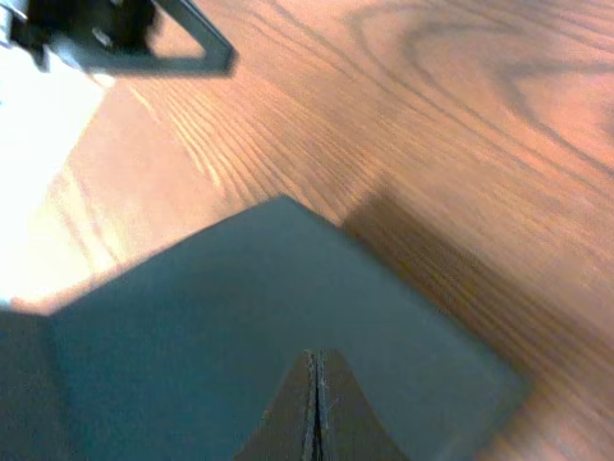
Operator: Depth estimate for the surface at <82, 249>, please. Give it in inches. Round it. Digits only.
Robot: 27
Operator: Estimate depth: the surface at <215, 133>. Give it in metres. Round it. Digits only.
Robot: 0.55
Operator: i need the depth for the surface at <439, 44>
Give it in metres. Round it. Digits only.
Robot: 0.38
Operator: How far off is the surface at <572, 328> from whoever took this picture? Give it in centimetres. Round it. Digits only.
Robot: 26
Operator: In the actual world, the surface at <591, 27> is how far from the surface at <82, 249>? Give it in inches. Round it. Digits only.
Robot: 28
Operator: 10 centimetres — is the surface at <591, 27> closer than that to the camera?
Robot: nope
